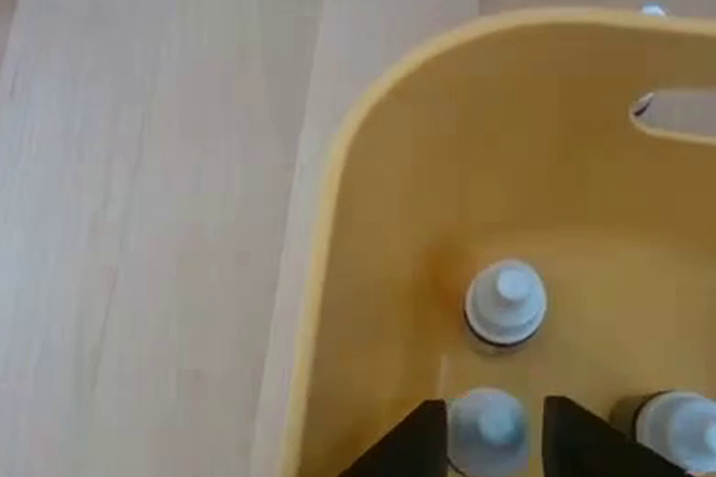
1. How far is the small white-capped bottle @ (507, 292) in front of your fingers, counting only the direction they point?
Close to 0.020 m.
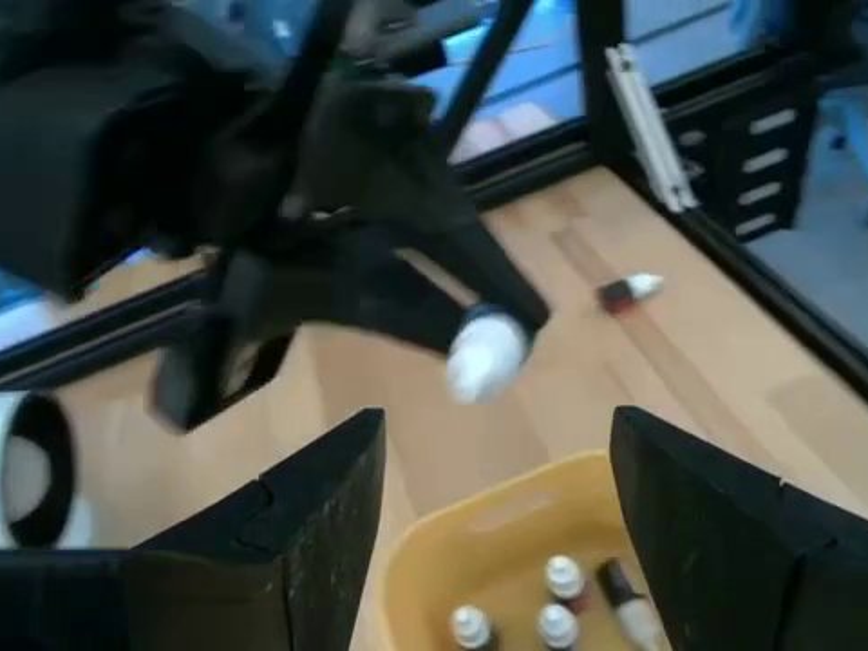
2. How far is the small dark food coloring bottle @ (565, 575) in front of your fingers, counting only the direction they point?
Close to 0.134 m.
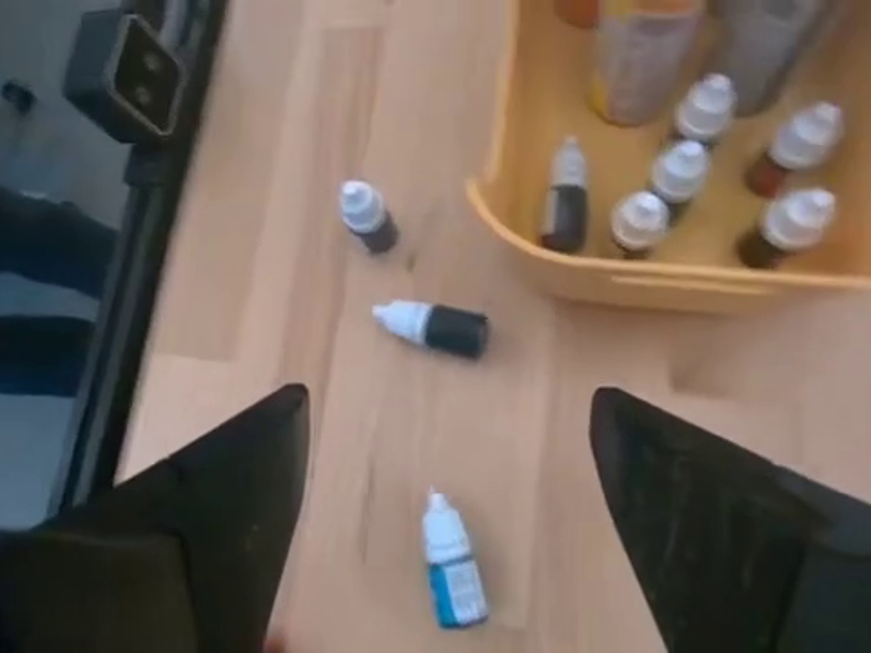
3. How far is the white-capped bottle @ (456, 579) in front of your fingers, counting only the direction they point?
Close to 0.073 m.
